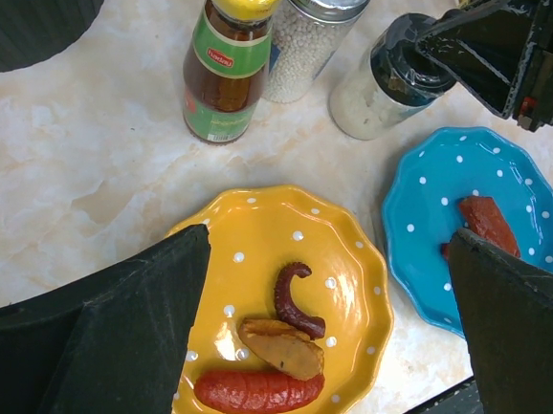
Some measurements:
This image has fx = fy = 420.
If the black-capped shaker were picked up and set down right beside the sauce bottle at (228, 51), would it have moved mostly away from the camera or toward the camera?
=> Toward the camera
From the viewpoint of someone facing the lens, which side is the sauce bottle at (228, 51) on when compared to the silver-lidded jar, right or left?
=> Right
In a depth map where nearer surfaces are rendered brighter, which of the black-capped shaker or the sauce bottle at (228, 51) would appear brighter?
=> The sauce bottle
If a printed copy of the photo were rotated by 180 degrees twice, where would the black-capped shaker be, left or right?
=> Right
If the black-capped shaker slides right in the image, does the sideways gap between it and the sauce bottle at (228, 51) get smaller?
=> No
